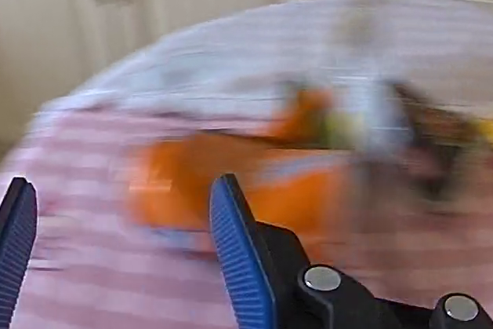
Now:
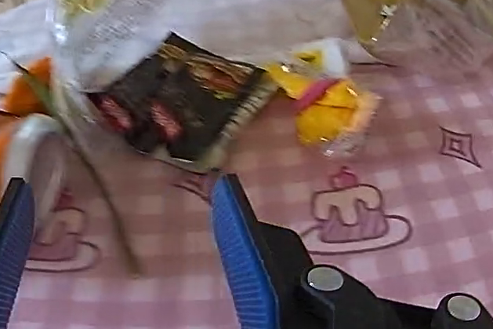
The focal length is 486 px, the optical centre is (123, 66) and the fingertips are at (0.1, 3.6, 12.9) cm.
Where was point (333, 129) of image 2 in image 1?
out of view
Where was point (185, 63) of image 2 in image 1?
[409, 107]
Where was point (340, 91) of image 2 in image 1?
out of view
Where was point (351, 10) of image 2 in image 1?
out of view
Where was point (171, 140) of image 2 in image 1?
[418, 181]
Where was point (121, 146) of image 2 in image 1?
[388, 184]
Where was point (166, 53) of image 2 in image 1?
[392, 95]
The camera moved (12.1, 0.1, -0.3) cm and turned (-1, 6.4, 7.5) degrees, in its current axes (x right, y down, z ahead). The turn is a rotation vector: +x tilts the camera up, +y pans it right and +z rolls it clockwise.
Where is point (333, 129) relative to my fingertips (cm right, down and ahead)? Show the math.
Same point in image 1: out of view, so can't triangulate
Depth ~ 22.1 cm
Right of the camera ~ 10.3 cm
Down from the camera ~ 3.1 cm
From the fingertips = (right, down, depth) - fingertips = (10.3, 3.1, 22.1) - (0.1, 3.6, 12.9) = (10.2, -0.5, 9.2) cm
Between the fingers? no
